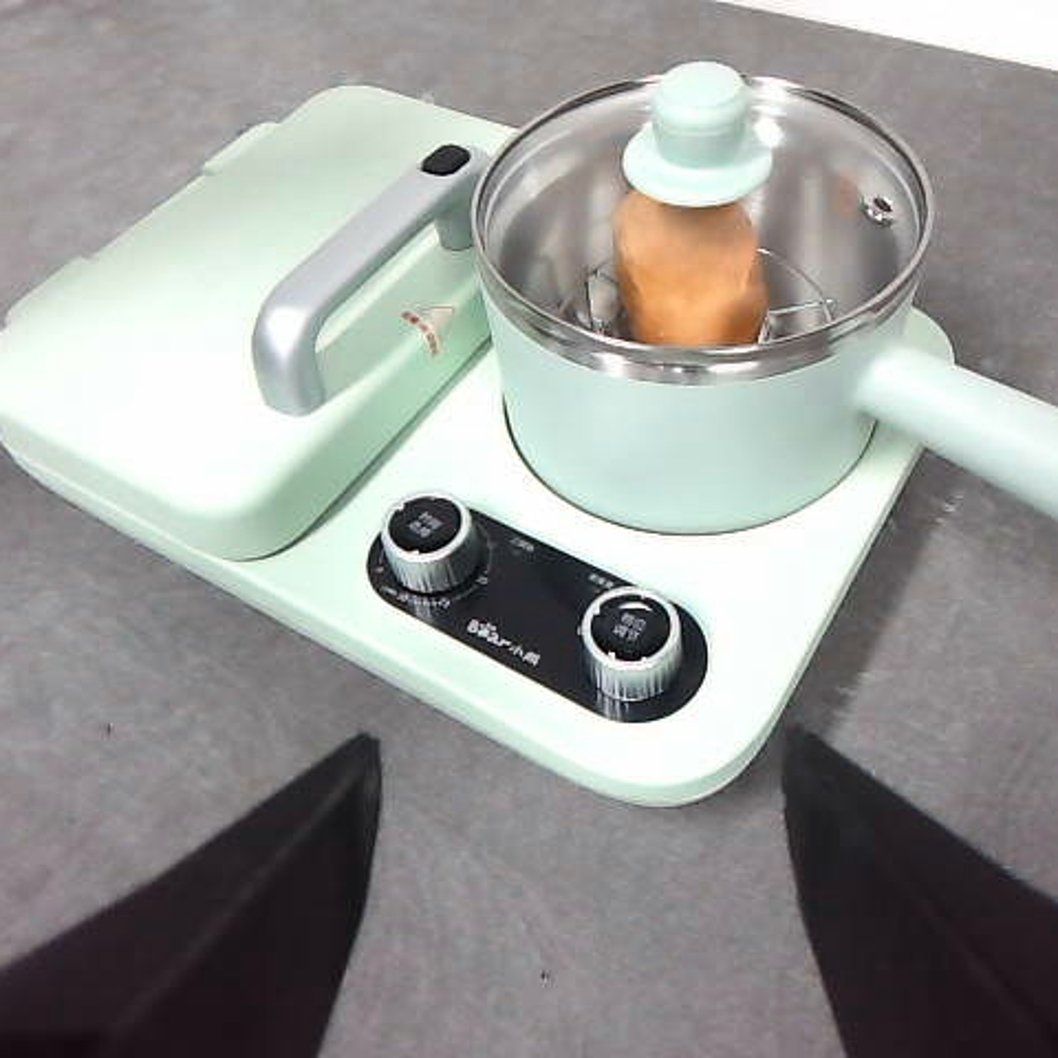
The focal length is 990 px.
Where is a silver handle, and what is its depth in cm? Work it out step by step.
Pixel: (433, 192)
Edge pixels: (258, 387), (479, 153)
Apparent span = √((479 - 258)² + (387 - 153)²) = 322 px
Real span ≈ 13.2 cm
Depth = focal length · real span / apparent span = 990 · 13.2 / 322 = 40.6 cm
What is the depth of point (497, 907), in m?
0.35
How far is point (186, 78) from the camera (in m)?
0.71
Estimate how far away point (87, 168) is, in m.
0.65
